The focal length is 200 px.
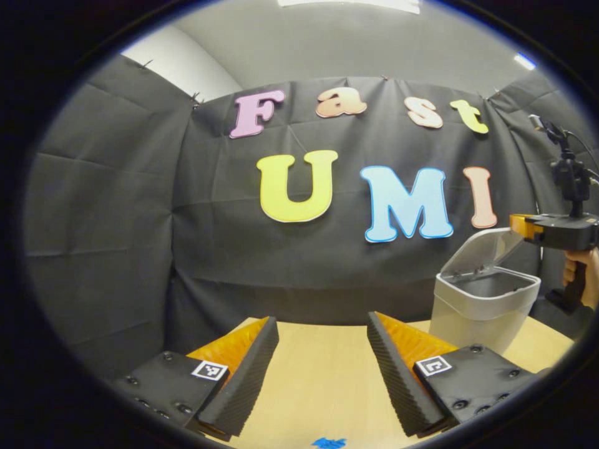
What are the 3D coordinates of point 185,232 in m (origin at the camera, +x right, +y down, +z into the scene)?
(-0.576, 0.043, 0.884)

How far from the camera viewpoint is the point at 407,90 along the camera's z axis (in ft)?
2.12

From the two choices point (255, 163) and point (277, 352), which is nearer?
point (277, 352)

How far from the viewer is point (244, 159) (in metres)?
0.85

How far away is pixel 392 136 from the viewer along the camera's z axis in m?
0.66

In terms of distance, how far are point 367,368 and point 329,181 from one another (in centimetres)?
74.4

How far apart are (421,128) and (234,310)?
1239 mm

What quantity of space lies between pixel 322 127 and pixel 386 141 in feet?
0.93

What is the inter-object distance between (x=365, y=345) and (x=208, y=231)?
2.747 ft

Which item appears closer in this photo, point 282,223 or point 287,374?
point 287,374

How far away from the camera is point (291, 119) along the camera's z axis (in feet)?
2.61

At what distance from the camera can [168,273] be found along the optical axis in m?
0.86

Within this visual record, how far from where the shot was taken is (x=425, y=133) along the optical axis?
627 millimetres

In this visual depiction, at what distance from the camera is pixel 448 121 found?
0.59 m

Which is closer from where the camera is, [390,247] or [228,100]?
[390,247]

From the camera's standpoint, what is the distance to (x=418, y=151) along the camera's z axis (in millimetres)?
640

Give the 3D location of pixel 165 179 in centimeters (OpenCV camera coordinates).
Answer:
(-72.1, -27.2, 86.6)
